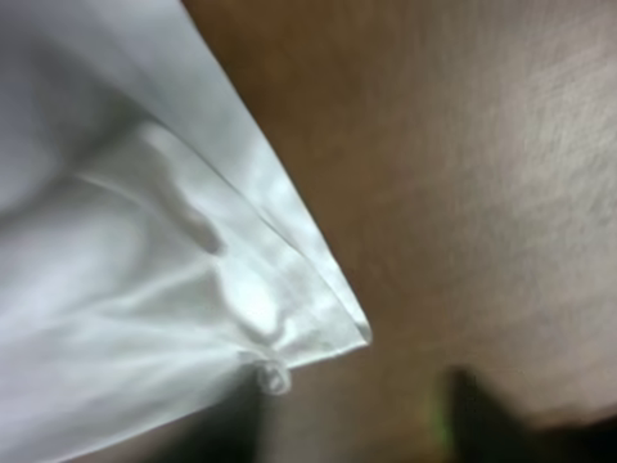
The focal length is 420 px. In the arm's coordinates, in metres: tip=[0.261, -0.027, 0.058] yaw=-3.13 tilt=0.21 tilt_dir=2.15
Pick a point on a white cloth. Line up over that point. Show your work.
White cloth: at (144, 270)
Going straight down, the gripper lands at: (336, 221)
Error right in the image: about -0.072 m
Error up in the image: about -0.017 m
Image right, in the arm's axes = (cos(yaw), sin(yaw)) = (cos(-3.13), sin(-3.13)) = (-1.000, -0.012)
Image up, in the arm's axes = (-sin(yaw), cos(yaw)) = (0.012, -1.000)
Move = error right * image right + error up * image up = -0.072 * (-1.000, -0.012) + (-0.017) * (0.012, -1.000) = (0.072, 0.018) m
New position = tip + move = (0.261, -0.027) + (0.072, 0.018) = (0.333, -0.009) m
Distance to move = sqrt(0.072^2 + 0.018^2) = 0.074 m
Lined up already (within 0.02 m)? 0.074 >= 0.02, so no
